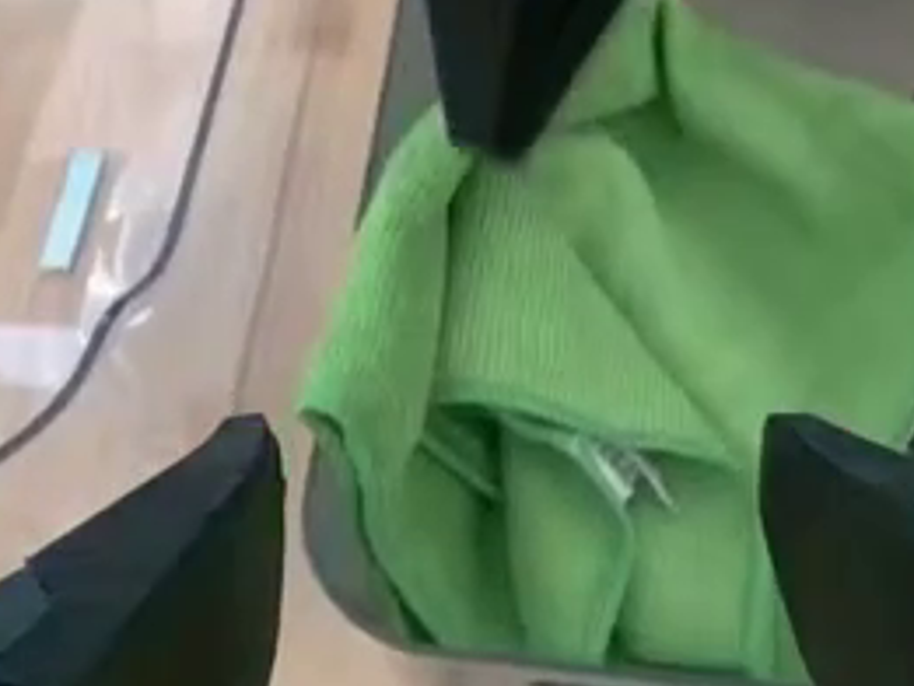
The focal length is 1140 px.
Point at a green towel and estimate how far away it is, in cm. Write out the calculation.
Pixel: (663, 285)
Edges: (504, 652), (756, 52)
Apparent span = sqrt((756 - 504)^2 + (652 - 52)^2) = 651 px
True span ≈ 14.8 cm
Distance from the camera = focal length * true span / apparent span = 1140 * 14.8 / 651 = 25.9 cm
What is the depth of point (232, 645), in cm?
8.8
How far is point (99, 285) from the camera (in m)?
0.324
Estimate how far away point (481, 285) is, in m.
0.228
